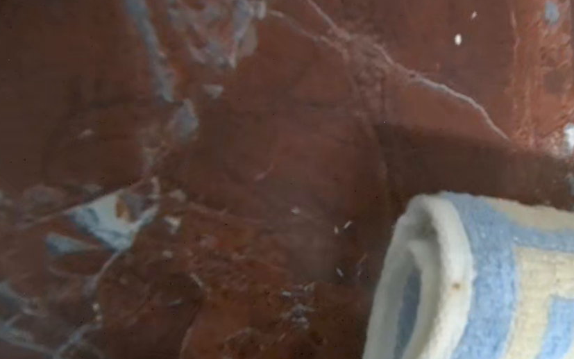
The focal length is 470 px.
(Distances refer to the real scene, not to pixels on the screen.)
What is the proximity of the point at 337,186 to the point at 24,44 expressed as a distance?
0.187 ft

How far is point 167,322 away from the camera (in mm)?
99

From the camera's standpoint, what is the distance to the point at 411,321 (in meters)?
0.09

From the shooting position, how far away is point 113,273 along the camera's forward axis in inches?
3.77

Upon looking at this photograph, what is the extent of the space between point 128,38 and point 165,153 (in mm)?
19

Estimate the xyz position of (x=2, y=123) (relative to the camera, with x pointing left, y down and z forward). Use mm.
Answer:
(44, -8, 89)

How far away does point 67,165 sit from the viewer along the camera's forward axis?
3.60 inches

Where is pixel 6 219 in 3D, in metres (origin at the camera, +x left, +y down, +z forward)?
(0.045, 0.007, 0.091)

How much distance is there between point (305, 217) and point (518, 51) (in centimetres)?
6.3

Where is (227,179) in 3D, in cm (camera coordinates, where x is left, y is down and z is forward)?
(1.0, 0.0, 9.7)

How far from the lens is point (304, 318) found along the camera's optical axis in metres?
0.10

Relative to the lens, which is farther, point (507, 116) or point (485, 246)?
point (507, 116)

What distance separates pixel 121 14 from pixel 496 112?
0.261ft

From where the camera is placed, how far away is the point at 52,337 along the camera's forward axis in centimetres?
9.6

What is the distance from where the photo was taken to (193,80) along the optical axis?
0.09 metres

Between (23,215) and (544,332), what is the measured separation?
9.7 cm

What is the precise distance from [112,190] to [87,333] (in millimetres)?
26

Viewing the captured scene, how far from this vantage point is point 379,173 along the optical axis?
0.10 m

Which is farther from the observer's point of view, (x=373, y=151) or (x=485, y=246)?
(x=373, y=151)

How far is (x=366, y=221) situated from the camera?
0.10 metres

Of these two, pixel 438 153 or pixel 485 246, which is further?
pixel 438 153
